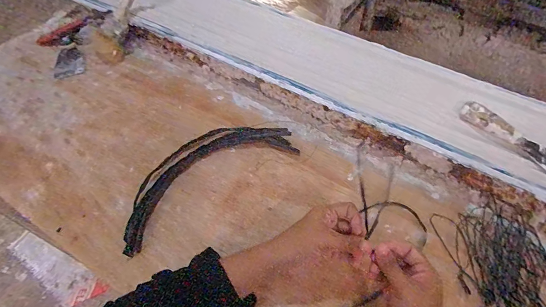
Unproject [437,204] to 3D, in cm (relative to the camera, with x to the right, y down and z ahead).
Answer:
(24.7, 7.7, 46.0)

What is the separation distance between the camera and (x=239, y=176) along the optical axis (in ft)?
1.650

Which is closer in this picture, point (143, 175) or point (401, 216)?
point (401, 216)

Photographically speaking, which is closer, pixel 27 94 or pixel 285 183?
pixel 285 183

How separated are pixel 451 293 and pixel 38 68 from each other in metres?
0.827

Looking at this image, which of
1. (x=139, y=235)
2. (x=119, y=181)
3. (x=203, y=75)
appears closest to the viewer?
(x=139, y=235)

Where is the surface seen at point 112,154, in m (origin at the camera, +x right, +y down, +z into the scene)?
(-0.258, 0.002, 0.519)

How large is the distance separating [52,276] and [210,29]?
110.8 cm

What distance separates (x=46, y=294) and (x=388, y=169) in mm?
1336

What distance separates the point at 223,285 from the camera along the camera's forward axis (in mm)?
389

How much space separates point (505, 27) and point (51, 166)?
238.0 cm

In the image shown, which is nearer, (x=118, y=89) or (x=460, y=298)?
(x=460, y=298)

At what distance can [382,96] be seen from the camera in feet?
2.256

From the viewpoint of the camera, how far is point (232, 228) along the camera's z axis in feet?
1.479

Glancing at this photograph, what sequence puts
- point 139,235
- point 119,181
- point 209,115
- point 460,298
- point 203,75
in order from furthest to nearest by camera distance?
point 203,75
point 209,115
point 119,181
point 139,235
point 460,298

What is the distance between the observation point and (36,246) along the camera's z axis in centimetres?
123.8

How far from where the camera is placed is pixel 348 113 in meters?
0.508

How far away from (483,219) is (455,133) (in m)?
0.254

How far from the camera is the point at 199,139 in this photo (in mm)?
539

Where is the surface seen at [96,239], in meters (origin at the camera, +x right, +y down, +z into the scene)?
(-0.245, 0.120, 0.446)

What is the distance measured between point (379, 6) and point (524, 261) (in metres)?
2.019

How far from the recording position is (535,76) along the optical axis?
1.866 metres

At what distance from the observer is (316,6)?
2.464m
